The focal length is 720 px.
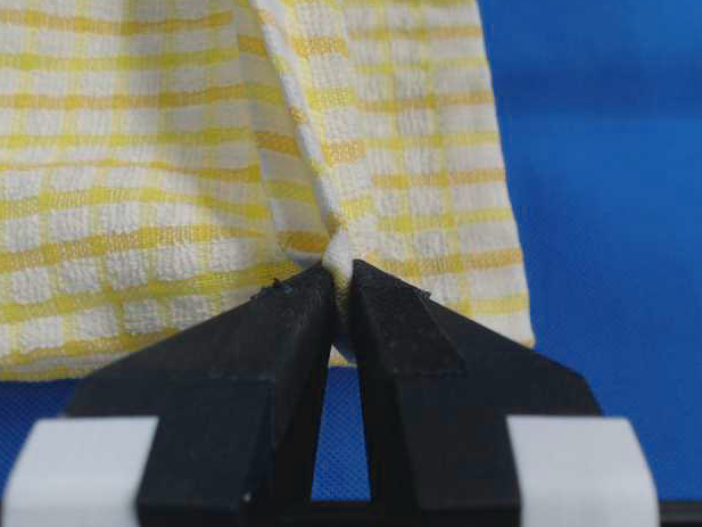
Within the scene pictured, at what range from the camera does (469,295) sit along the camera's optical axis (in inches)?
7.96

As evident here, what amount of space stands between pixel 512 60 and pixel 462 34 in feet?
0.073

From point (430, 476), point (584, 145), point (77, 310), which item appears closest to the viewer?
point (430, 476)

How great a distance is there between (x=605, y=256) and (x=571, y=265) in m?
0.012

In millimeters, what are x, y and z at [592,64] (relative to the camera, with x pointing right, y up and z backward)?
(81, 67, -244)

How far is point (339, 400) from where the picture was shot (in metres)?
0.198

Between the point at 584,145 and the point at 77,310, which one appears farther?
the point at 584,145

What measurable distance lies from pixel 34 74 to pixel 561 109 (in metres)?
0.164

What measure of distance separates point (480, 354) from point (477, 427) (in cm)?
2.2

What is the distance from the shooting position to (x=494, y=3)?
0.247 meters

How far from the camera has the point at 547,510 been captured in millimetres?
66

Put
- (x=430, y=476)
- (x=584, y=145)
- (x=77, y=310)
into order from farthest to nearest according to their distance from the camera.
(x=584, y=145), (x=77, y=310), (x=430, y=476)

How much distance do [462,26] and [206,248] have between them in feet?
0.363

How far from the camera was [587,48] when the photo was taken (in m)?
0.245

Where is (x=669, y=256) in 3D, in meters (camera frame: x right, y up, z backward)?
(0.098, 0.002, -0.224)

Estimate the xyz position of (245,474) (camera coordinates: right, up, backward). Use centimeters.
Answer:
(-1.0, -2.0, -7.0)

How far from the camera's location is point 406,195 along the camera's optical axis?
21.1 cm

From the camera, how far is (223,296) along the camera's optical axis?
185 millimetres

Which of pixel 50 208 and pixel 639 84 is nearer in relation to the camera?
pixel 50 208

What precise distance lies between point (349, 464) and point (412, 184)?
3.19 inches

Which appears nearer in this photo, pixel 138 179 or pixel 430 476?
pixel 430 476

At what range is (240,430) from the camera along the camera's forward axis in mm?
76

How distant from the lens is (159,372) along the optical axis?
90mm
